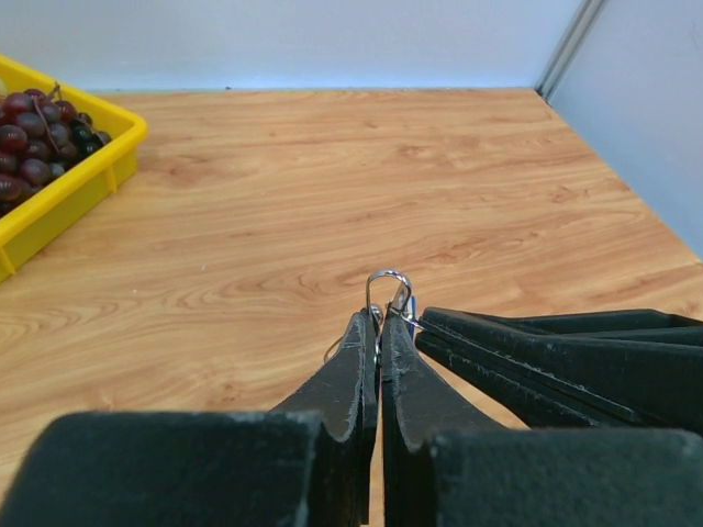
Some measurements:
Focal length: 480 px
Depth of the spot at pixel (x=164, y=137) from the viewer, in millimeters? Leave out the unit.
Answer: 580
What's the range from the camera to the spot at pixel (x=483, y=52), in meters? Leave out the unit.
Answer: 0.821
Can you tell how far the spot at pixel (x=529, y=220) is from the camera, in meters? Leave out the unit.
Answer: 0.637
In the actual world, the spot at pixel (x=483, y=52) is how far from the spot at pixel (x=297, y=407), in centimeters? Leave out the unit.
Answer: 87.5
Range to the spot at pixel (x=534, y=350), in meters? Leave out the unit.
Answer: 0.117
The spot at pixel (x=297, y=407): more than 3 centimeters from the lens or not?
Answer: Yes
